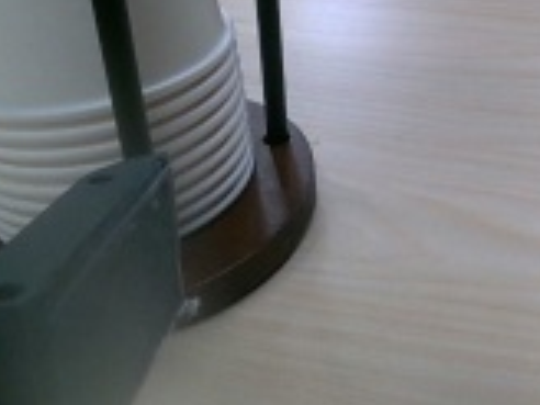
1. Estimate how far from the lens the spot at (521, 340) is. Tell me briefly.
I'd say 16.5 centimeters.
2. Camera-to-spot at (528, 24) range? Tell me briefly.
Close to 30.3 centimeters.
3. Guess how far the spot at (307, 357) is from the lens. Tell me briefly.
The depth is 17.2 centimeters.
